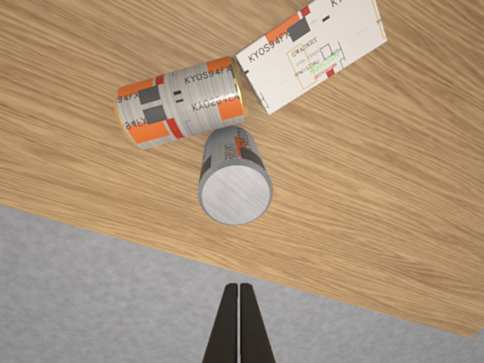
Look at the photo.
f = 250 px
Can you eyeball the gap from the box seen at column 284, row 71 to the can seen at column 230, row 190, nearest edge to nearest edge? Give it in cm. 3.4
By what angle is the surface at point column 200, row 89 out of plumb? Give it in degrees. 68
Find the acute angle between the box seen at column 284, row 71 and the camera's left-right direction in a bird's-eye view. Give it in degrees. 32
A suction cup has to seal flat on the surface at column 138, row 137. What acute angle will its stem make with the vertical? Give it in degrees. 26
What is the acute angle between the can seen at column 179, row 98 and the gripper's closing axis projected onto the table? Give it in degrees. 15
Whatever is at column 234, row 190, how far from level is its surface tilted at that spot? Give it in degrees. 0
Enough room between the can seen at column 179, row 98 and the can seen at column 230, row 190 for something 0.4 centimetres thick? Yep.
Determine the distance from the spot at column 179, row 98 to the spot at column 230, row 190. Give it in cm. 9.8
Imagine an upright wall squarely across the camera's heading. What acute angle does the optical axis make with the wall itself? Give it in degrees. 27
